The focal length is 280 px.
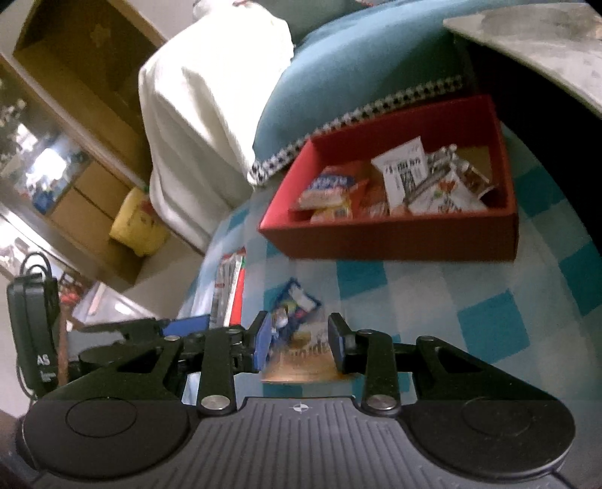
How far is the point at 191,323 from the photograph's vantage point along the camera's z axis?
0.260m

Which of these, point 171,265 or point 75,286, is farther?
point 75,286

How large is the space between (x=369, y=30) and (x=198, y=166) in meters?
0.414

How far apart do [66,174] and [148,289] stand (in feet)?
3.402

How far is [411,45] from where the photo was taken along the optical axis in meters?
0.294

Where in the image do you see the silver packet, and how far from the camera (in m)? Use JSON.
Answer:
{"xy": [230, 286], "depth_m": 0.240}

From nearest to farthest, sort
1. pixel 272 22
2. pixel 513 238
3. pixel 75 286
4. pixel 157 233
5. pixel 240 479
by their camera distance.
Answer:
1. pixel 240 479
2. pixel 513 238
3. pixel 272 22
4. pixel 157 233
5. pixel 75 286

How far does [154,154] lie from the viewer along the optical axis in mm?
509

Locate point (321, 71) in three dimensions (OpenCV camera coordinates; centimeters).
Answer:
(3.2, -28.1, 36.1)

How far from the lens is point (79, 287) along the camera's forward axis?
281.0 cm

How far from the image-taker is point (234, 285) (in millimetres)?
238

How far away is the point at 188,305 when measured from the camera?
1.578ft

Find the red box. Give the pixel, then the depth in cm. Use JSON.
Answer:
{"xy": [395, 241], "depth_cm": 25.6}

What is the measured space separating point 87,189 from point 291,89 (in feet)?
5.686

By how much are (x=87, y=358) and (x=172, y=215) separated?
52.1 cm

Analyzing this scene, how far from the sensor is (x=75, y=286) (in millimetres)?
2805

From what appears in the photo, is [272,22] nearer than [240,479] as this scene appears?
No

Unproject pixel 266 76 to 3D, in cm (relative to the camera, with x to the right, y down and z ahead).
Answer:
(-6.8, -35.4, 47.1)

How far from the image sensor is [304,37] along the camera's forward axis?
0.670 meters
